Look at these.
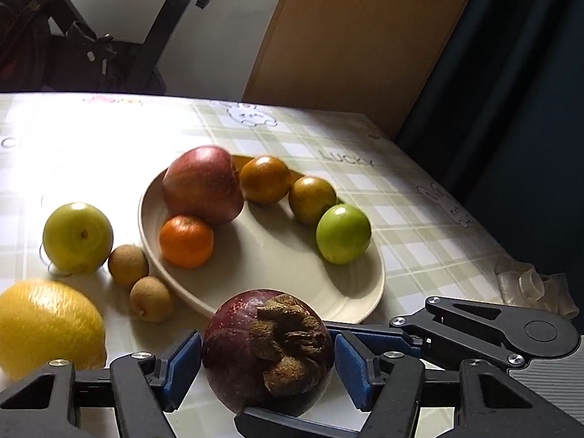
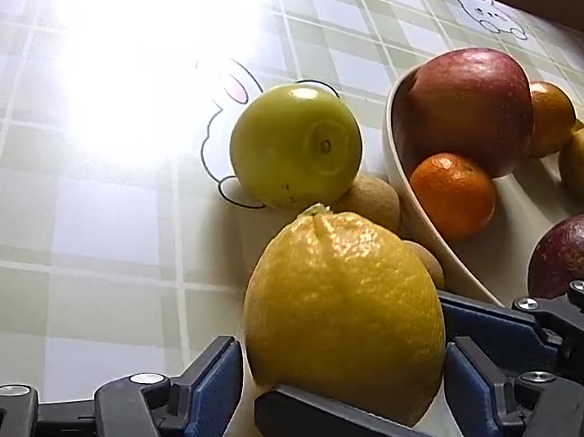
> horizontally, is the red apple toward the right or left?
right
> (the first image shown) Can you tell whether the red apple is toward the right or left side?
left
